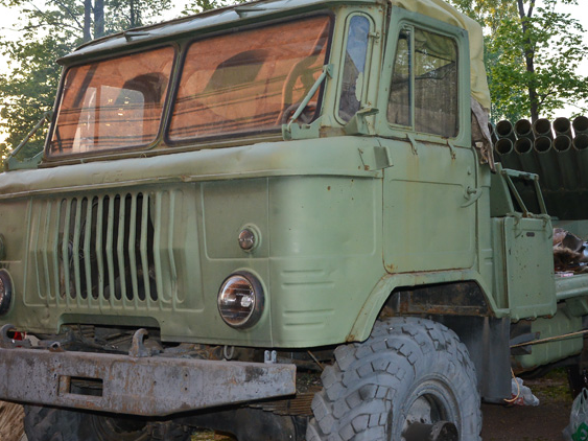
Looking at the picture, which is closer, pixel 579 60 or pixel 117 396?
pixel 117 396

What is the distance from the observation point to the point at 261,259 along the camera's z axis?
3.90m

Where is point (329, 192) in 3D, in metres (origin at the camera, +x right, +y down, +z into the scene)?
(0.17, -0.13, 3.98)

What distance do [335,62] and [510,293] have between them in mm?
1919

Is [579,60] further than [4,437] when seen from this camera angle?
Yes

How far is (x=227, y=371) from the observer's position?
3.74 metres

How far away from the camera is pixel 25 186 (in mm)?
4795

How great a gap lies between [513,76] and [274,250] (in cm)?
1694

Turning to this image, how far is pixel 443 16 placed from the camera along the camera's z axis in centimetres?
504

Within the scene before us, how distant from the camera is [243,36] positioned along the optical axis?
4.75 metres

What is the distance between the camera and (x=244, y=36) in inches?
187

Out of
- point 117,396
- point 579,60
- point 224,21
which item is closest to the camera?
point 117,396

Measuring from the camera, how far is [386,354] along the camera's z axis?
4.18 meters

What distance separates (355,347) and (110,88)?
2300mm

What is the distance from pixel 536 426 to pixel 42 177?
4.93 metres

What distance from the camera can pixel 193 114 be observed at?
187 inches

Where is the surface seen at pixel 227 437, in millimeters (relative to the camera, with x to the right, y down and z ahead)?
(-559, 1815, 7153)

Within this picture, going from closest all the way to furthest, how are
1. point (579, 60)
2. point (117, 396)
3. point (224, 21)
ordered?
point (117, 396) → point (224, 21) → point (579, 60)

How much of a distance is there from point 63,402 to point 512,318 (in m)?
2.75

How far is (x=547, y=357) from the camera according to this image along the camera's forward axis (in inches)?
240

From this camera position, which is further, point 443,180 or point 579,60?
point 579,60

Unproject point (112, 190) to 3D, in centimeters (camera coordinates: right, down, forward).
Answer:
(-92, -15, 438)

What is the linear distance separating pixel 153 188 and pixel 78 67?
1739 millimetres
